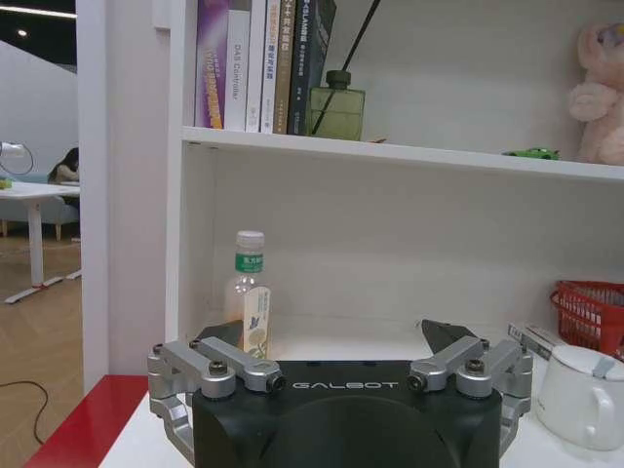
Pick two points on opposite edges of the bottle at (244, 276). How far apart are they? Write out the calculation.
True size ≈ 3.9 cm
Edges: (234, 275), (260, 280)
Apparent size = √((260 - 234)² + (280 - 275)²) = 26 px
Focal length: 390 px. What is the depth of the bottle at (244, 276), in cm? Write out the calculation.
Distance from the camera = focal length · true size / apparent size = 390 · 3.9 / 26 = 58.5 cm
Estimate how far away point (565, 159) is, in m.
0.782
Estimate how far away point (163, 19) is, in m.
0.702
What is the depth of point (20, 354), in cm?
195.7
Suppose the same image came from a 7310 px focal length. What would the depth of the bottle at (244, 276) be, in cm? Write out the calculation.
Distance from the camera = focal length · true size / apparent size = 7310 · 3.9 / 26 = 1096.5 cm
